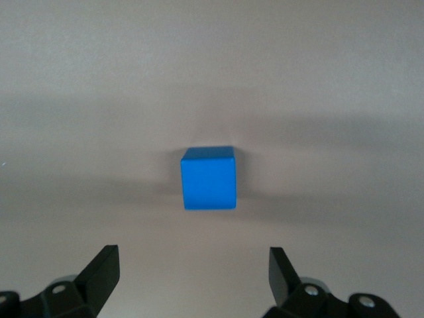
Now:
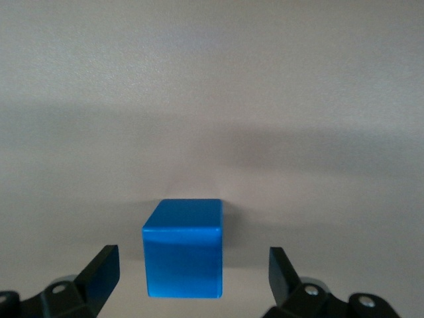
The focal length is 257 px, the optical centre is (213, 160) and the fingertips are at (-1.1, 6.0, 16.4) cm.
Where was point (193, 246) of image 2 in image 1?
[215, 171]
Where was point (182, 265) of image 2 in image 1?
[208, 185]
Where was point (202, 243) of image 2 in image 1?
[222, 169]
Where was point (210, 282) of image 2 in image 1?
[227, 196]
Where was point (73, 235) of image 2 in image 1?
[122, 176]
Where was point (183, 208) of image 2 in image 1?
[206, 150]
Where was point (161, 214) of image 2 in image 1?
[192, 152]
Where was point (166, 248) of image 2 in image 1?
[197, 173]
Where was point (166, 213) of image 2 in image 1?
[195, 152]
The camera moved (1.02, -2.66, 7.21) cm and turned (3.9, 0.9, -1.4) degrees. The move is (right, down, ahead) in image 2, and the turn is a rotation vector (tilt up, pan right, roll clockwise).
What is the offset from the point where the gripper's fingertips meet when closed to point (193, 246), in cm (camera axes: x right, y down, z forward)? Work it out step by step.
Same point in image 1: (215, 171)
Lens distortion: small
With the camera's turn undone = (215, 171) rotated by (-3.9, -0.9, 1.4) degrees = (210, 189)
Parallax in y = 189 - 246 = -57 px
Pixels from centre = 189 - 160 = 29 px
Depth = (focal length · move down - pixels from centre · move ahead) / parallax = (257 · (-2.66) - 29 · 7.21) / (-57) = (-683.62 - 209.09) / (-57) = -892.71 / (-57) = 15.7 cm
Right of the camera = (x - centre x) · depth / focal length = (193 - 213) · 15.7 / 257 = -1.2 cm
Down from the camera = (y - centre y) · depth / focal length = (246 - 160) · 15.7 / 257 = 5.3 cm
Offset = (right, down, depth) - fingertips = (-1.2, 5.3, 15.7) - (-1.1, 6.0, 16.4) = (-0.1, -0.7, -0.7) cm
Between the fingers? yes
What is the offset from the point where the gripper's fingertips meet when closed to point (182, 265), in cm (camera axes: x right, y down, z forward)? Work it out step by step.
Same point in image 1: (208, 185)
Lens distortion: small
With the camera's turn undone = (208, 185) rotated by (-3.9, -0.9, 1.4) degrees = (203, 203)
Parallax in y = 203 - 265 = -62 px
Pixels from centre = 203 - 160 = 43 px
Depth = (focal length · move down - pixels from centre · move ahead) / parallax = (257 · (-2.66) - 43 · 7.21) / (-62) = (-683.62 - 310.03) / (-62) = -993.65 / (-62) = 16.0 cm
Right of the camera = (x - centre x) · depth / focal length = (182 - 213) · 16.0 / 257 = -1.9 cm
Down from the camera = (y - centre y) · depth / focal length = (265 - 160) · 16.0 / 257 = 6.5 cm
Offset = (right, down, depth) - fingertips = (-1.9, 6.5, 16.0) - (-1.1, 6.0, 16.4) = (-0.8, 0.5, -0.4) cm
Between the fingers? yes
